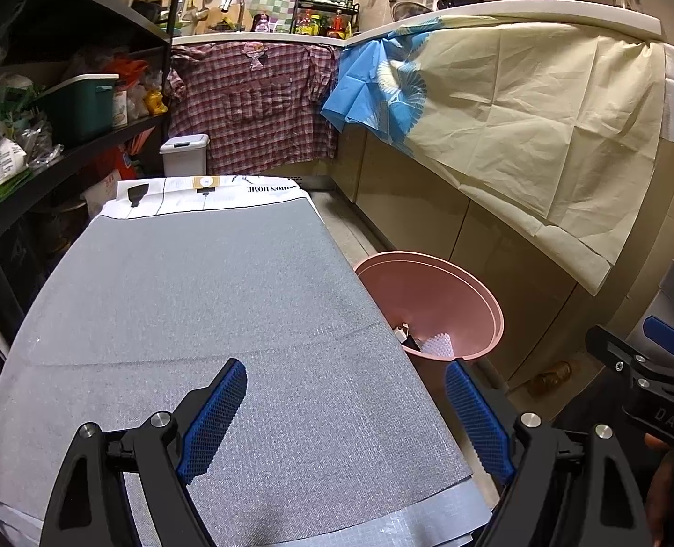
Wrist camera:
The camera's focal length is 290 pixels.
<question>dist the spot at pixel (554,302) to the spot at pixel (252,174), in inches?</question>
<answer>about 51.8 inches</answer>
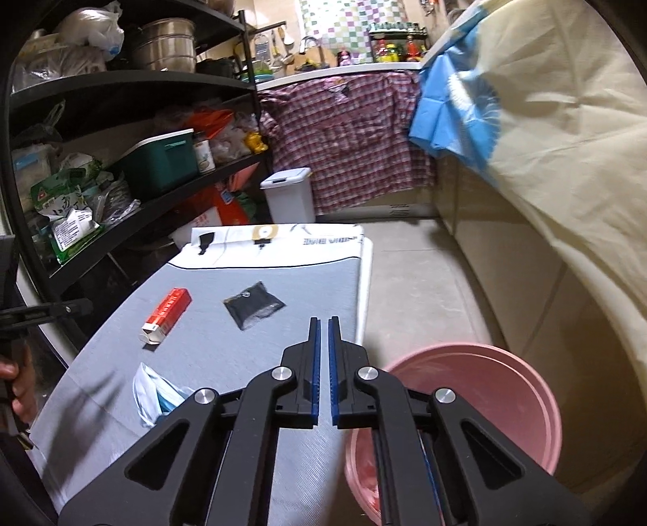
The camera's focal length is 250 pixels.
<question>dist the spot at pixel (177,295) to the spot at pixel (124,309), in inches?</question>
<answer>about 6.0 inches</answer>
